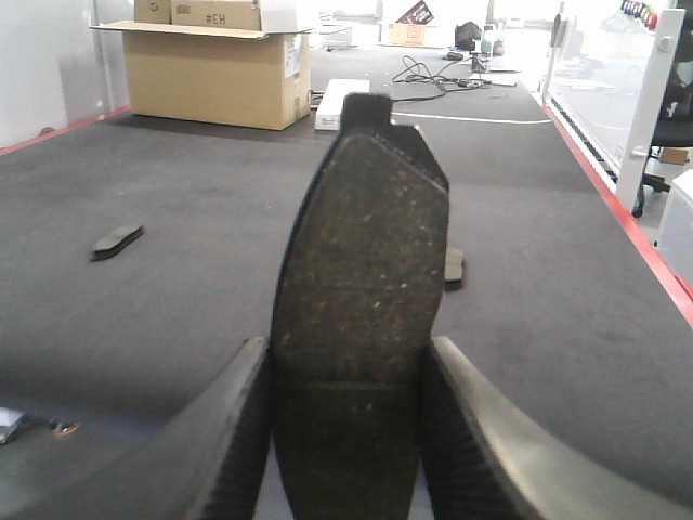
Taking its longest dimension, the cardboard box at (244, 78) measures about 0.50 m.
